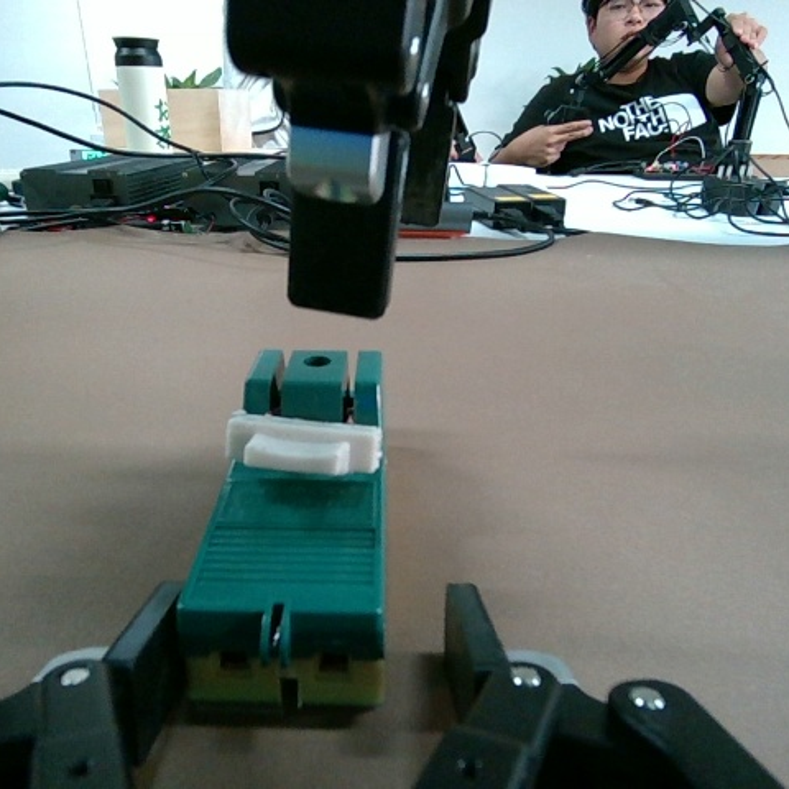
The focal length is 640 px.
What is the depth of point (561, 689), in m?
0.112
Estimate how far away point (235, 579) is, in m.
0.137
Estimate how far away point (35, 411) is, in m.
0.275
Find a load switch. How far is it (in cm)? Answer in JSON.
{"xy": [299, 558], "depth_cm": 14.3}
